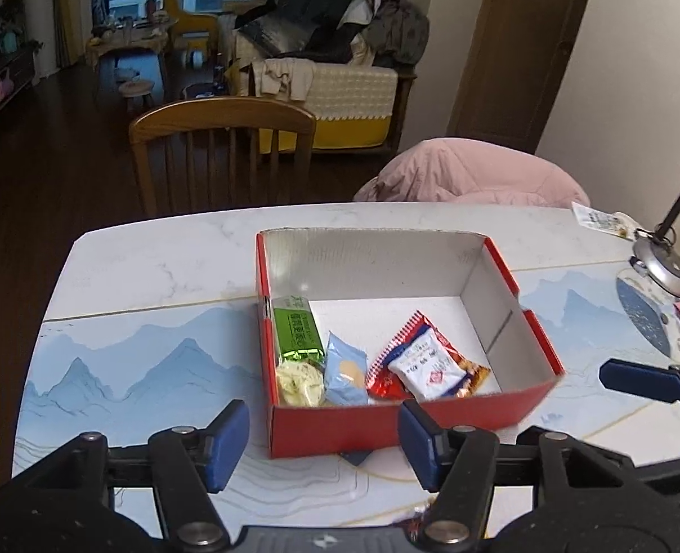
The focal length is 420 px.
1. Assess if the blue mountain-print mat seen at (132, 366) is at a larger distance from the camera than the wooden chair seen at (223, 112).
no
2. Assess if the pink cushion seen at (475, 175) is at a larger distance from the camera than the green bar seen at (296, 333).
yes
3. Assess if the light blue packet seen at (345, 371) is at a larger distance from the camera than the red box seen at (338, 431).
yes
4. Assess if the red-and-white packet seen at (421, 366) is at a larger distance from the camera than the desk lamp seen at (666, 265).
no
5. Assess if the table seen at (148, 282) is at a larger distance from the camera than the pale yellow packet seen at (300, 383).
yes
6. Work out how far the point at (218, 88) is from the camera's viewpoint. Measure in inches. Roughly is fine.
106 inches
